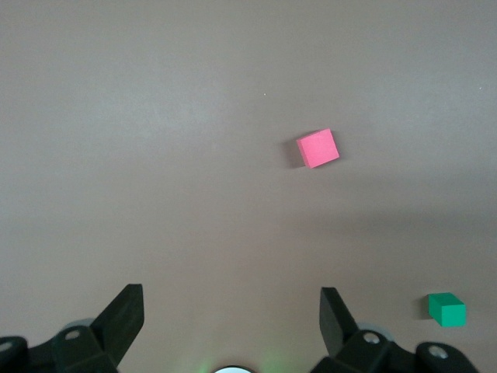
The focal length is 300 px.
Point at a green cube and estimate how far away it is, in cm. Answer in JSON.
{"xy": [446, 308], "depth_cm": 62.9}
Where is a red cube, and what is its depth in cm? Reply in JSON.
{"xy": [318, 148], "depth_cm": 57.1}
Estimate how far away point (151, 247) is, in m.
0.68
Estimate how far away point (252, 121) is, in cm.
62.5
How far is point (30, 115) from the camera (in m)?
0.64
